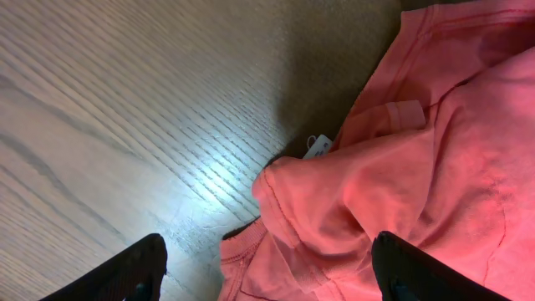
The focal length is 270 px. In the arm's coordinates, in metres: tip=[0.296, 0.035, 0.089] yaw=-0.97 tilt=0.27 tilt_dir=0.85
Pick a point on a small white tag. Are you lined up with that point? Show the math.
Small white tag: pixel (323, 142)
Spot straight below the gripper: (275, 190)
Offset right in the picture ≈ 0.032 m
Offset up in the picture ≈ 0.022 m
Picture right, in the arm's axes = (cos(yaw), sin(yaw)) = (cos(-0.97), sin(-0.97)) = (0.565, -0.825)
Picture up, in the arm's axes = (-sin(yaw), cos(yaw)) = (0.825, 0.565)
Move = offset right * picture right + offset up * picture up = 0.032 * (0.565, -0.825) + 0.022 * (0.825, 0.565) = (0.036, -0.014) m
New position = tip + move = (0.296, 0.035) + (0.036, -0.014) = (0.332, 0.021) m
Distance to move = sqrt(0.036^2 + (-0.014)^2) = 0.039 m
Lined up (within 0.02 m)? 0.039 >= 0.02, so no
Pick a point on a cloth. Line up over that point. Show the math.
Cloth: pixel (422, 176)
Spot straight below the gripper: (275, 190)
Offset right in the picture ≈ 0.078 m
Offset up in the picture ≈ 0.012 m
Picture right, in the arm's axes = (cos(yaw), sin(yaw)) = (cos(-0.97), sin(-0.97)) = (0.565, -0.825)
Picture up, in the arm's axes = (-sin(yaw), cos(yaw)) = (0.825, 0.565)
Move = offset right * picture right + offset up * picture up = 0.078 * (0.565, -0.825) + 0.012 * (0.825, 0.565) = (0.054, -0.058) m
New position = tip + move = (0.296, 0.035) + (0.054, -0.058) = (0.350, -0.023) m
Distance to move = sqrt(0.054^2 + (-0.058)^2) = 0.079 m
Lined up already (within 0.02 m)? 0.079 >= 0.02, so no
